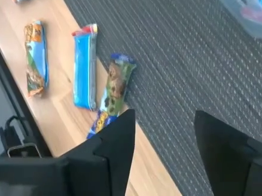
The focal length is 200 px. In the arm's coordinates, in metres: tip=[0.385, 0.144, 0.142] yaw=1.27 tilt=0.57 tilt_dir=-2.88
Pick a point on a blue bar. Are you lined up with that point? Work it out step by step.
Blue bar: pixel (83, 65)
Where the gripper would land: (192, 116)
Error right in the image ≈ -0.150 m
Error up in the image ≈ 0.072 m
Image right, in the arm's axes = (cos(yaw), sin(yaw)) = (cos(1.27), sin(1.27)) = (0.296, 0.955)
Image up, in the arm's axes = (-sin(yaw), cos(yaw)) = (-0.955, 0.296)
Move = error right · image right + error up · image up = -0.150 · (0.296, 0.955) + 0.072 · (-0.955, 0.296) = (-0.113, -0.122) m
Goal = tip + move = (0.385, 0.144) + (-0.113, -0.122) = (0.272, 0.022) m
Distance to move = √((-0.113)² + (-0.122)²) = 0.166 m
Lined up (within 0.02 m)? 0.166 ≥ 0.02, so no
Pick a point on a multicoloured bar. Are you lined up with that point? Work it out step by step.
Multicoloured bar: pixel (113, 91)
Where the gripper would land: (192, 116)
Error right in the image ≈ -0.101 m
Error up in the image ≈ 0.032 m
Image right, in the arm's axes = (cos(yaw), sin(yaw)) = (cos(1.27), sin(1.27)) = (0.296, 0.955)
Image up, in the arm's axes = (-sin(yaw), cos(yaw)) = (-0.955, 0.296)
Move = error right · image right + error up · image up = -0.101 · (0.296, 0.955) + 0.032 · (-0.955, 0.296) = (-0.060, -0.087) m
Goal = tip + move = (0.385, 0.144) + (-0.060, -0.087) = (0.325, 0.057) m
Distance to move = √((-0.060)² + (-0.087)²) = 0.106 m
Lined up (within 0.02 m)? 0.106 ≥ 0.02, so no
